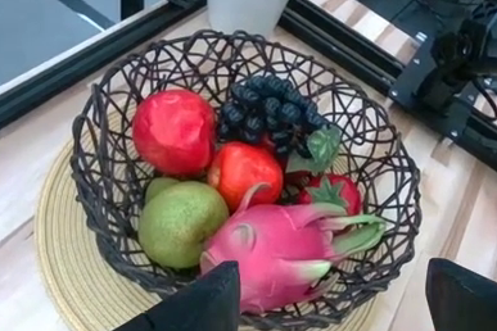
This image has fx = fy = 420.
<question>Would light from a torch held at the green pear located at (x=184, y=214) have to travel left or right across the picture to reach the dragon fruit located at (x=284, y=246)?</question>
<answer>right</answer>
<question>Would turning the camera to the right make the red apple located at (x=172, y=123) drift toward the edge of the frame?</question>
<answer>yes</answer>
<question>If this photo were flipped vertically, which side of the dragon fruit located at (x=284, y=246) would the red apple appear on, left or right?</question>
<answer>left</answer>
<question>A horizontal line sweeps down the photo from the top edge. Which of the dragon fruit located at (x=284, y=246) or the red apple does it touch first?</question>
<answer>the red apple</answer>
